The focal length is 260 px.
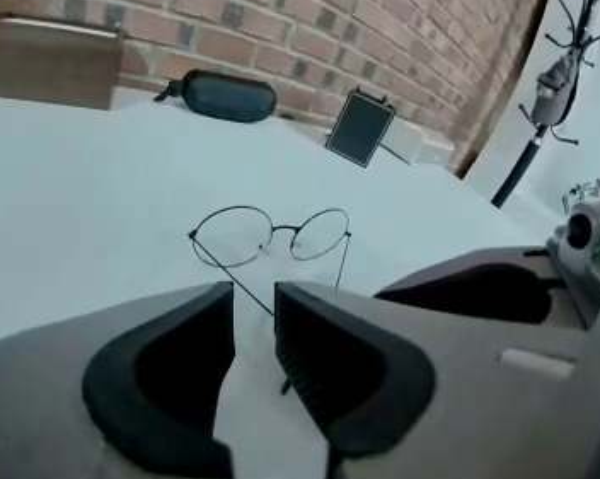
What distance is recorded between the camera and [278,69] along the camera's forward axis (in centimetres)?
43.2

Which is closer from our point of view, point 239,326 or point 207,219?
point 239,326

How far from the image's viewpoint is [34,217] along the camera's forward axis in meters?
0.126

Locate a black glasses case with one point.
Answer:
(222,96)

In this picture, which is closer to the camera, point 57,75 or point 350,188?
point 57,75

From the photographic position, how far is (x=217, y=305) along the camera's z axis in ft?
0.322

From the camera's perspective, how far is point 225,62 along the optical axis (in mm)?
371

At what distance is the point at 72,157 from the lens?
6.80 inches

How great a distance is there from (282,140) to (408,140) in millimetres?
377

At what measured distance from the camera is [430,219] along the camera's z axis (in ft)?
1.394

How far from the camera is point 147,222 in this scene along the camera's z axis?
0.586ft

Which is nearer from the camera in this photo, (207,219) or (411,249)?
(207,219)

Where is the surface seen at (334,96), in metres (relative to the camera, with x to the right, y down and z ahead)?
(0.094, -0.336, 0.552)

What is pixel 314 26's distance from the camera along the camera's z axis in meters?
0.395

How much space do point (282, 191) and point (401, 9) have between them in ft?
1.900

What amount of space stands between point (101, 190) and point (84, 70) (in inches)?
6.87

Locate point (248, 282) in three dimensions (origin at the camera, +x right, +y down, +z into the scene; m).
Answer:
(-0.037, 0.032, 0.192)

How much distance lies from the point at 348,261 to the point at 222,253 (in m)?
0.124
